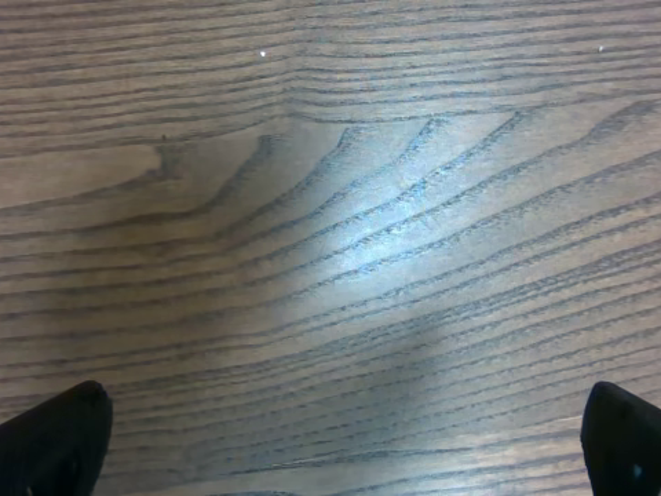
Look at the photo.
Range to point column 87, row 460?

Roughly 8.7 centimeters from the viewpoint.

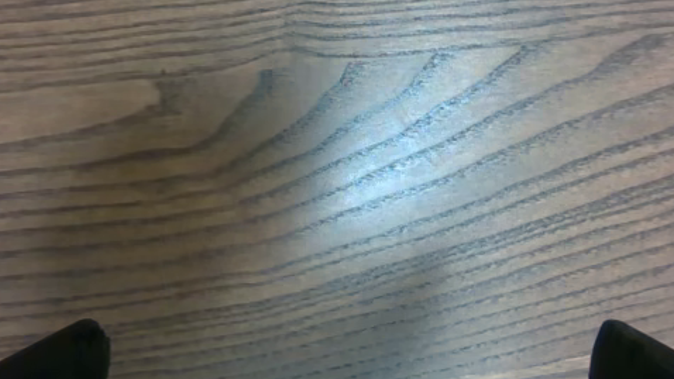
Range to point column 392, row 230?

Roughly 16.6 centimeters from the viewpoint.

